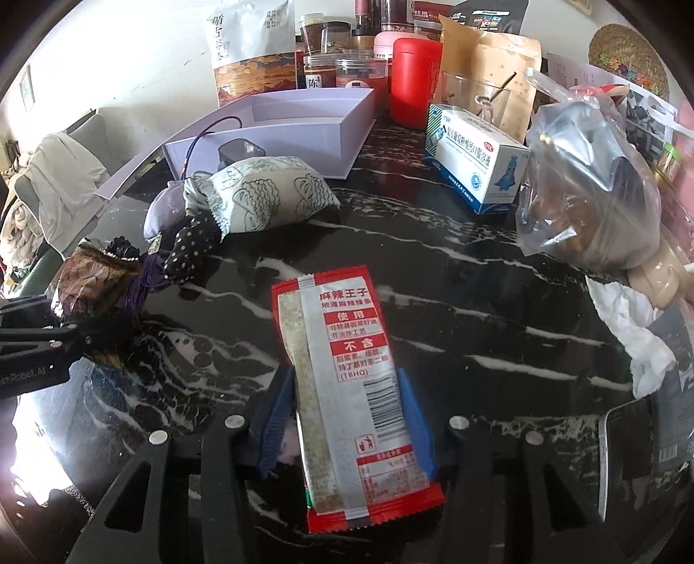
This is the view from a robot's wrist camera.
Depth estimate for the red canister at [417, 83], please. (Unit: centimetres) 27.5
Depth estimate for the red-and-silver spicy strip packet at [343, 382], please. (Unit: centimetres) 11.4
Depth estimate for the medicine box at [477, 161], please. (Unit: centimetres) 18.5
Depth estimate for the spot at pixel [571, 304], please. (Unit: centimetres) 15.3
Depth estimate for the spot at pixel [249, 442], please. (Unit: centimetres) 6.9
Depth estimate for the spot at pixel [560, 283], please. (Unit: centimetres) 16.5
